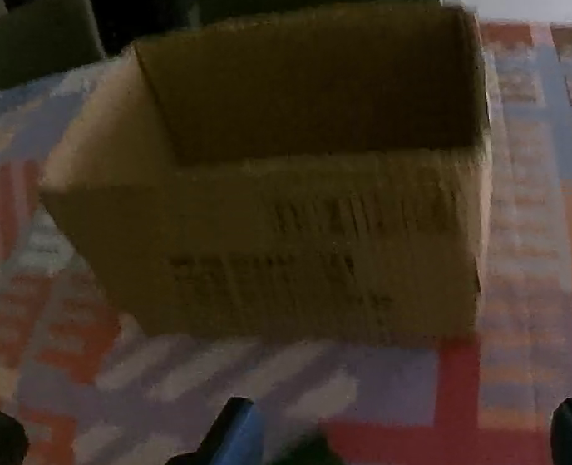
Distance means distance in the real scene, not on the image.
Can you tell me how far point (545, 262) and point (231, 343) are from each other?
0.716 feet

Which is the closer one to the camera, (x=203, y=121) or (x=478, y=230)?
(x=478, y=230)

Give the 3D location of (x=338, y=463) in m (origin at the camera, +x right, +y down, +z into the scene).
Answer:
(0.024, 0.122, 0.253)

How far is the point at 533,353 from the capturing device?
0.271m

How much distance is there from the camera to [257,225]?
0.235m

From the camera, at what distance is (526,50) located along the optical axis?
491mm

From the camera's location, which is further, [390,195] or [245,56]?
[245,56]

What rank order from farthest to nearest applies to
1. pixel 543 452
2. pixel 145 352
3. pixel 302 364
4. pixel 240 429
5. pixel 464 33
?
pixel 145 352 > pixel 302 364 > pixel 464 33 > pixel 543 452 > pixel 240 429

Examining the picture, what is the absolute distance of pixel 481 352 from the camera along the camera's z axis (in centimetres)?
28.2

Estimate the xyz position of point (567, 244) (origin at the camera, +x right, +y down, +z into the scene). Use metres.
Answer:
(0.192, 0.006, 0.315)

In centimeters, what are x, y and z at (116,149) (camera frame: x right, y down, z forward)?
(-11.4, -5.5, 32.7)

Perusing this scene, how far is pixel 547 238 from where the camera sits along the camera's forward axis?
1.057 ft

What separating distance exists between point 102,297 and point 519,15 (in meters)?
1.302

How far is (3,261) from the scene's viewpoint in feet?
1.575

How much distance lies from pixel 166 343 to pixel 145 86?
0.183m

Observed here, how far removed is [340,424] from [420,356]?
0.063 m

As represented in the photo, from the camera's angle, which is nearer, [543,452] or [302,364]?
[543,452]

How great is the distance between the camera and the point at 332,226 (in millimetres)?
224

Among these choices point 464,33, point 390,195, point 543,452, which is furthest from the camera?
point 464,33

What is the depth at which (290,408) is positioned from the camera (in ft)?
0.969

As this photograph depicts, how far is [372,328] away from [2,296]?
366 millimetres

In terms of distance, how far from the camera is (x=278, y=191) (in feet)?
0.704

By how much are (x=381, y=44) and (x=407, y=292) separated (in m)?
0.156
